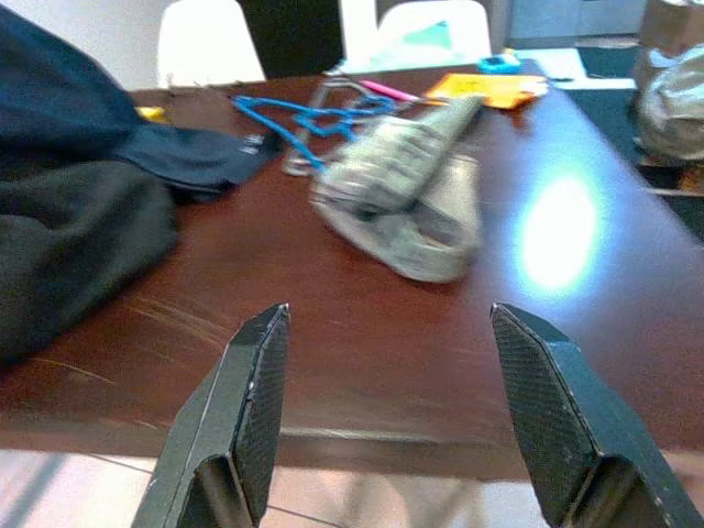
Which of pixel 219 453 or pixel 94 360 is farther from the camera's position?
pixel 94 360

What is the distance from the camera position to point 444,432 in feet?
0.710

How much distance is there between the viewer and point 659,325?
0.829 feet

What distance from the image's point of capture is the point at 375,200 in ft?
1.004

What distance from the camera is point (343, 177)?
31.2 centimetres

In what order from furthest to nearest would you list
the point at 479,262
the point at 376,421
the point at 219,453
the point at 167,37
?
the point at 167,37 → the point at 479,262 → the point at 376,421 → the point at 219,453

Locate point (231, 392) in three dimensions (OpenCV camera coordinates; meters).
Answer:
(-0.020, 0.023, 0.078)

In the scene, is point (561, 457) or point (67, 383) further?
point (67, 383)

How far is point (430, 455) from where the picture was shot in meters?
0.217

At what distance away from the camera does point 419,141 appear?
0.305 meters

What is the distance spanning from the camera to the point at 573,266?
300 millimetres

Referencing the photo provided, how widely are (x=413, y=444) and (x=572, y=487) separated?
15.3 cm

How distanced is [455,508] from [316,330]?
70.7 cm

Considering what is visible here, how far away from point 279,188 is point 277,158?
0.080m

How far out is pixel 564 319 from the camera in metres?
0.262

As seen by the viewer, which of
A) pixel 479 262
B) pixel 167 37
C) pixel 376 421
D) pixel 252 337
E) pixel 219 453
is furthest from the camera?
pixel 167 37

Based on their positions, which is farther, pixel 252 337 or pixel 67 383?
pixel 67 383

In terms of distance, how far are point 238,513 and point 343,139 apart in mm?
494

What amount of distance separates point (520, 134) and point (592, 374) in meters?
0.463

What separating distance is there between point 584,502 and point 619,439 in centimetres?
1.3

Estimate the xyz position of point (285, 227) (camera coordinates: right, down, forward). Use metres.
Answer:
(-0.054, -0.028, 0.382)

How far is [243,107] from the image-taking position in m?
0.646

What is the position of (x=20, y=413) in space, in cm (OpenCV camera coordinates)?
(-18.6, 8.6, 25.6)
